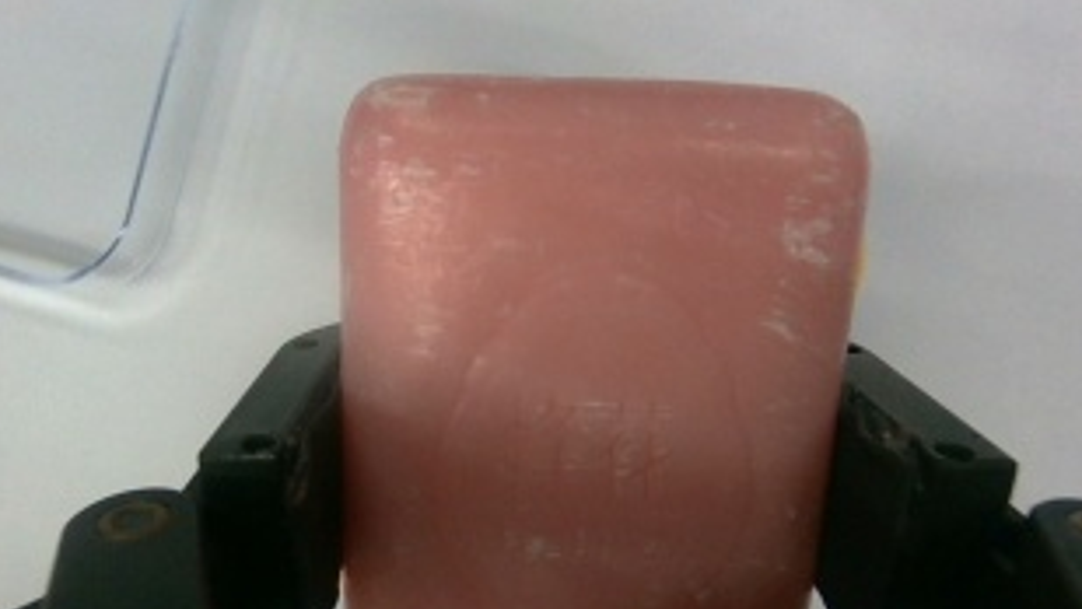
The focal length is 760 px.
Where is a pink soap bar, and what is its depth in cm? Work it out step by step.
Position in the image: (607, 225)
Opposite edges: (346, 417), (832, 427)
Size in the image = √((832 − 346)² + (427 − 417)²) = 486 px
True size ≈ 4.5 cm
Depth = focal length × true size ÷ size in the image = 760 × 4.5 ÷ 486 = 7.0 cm
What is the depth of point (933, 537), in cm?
6.4
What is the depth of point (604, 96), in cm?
6.7
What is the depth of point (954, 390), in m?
0.19
